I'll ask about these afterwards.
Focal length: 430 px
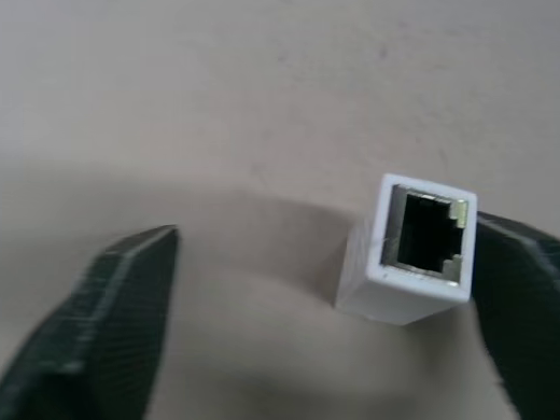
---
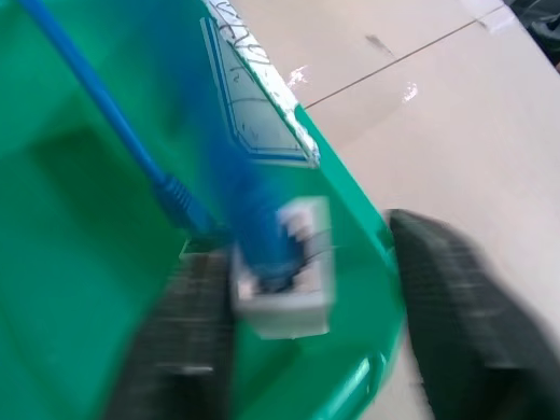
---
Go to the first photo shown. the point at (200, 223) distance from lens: 11 centimeters
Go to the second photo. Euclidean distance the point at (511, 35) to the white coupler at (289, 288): 54 centimeters
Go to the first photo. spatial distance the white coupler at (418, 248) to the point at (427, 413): 4 centimeters
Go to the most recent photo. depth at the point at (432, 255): 7 centimeters
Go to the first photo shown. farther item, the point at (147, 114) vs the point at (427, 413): The point at (147, 114)
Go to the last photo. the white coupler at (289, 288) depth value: 9 centimeters
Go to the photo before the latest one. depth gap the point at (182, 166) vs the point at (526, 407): 4 centimeters
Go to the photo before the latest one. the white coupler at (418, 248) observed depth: 9 centimeters
